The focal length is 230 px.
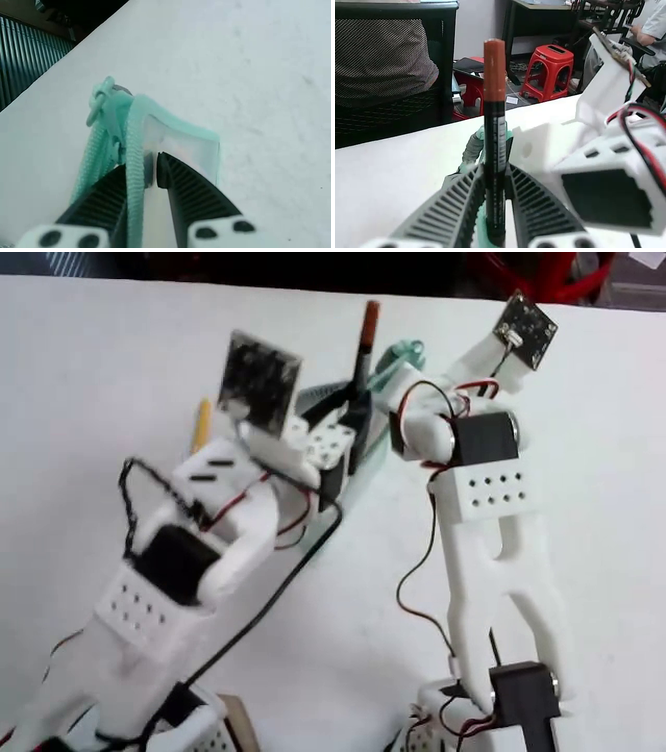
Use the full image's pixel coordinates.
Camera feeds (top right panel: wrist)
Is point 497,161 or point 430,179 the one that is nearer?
point 497,161

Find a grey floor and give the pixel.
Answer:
[515,95]

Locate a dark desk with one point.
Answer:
(507, 31)

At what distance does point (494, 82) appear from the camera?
11.1 cm

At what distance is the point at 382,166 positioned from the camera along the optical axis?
432 mm

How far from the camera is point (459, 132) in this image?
50.8cm

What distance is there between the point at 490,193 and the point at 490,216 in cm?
1.6

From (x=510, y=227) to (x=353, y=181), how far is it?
27.9 centimetres

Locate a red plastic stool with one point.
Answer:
(549, 62)

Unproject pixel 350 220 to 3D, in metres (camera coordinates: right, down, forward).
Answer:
(-0.227, 0.144, 0.350)

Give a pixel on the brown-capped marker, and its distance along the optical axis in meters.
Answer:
[494, 103], 0.115 meters

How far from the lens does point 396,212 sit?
1.191ft

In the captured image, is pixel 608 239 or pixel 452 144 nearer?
pixel 608 239

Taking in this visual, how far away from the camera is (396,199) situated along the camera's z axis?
1.248 feet

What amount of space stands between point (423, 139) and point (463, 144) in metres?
0.085

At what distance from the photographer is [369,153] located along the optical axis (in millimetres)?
455

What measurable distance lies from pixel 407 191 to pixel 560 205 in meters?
0.358

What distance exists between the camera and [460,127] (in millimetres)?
522

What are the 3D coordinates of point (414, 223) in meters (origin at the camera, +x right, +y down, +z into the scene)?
(-0.031, 0.036, 0.085)

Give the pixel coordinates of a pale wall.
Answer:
(476, 25)

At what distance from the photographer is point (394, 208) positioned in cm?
36.7

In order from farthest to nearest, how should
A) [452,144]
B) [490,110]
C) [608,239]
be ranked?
1. [452,144]
2. [608,239]
3. [490,110]
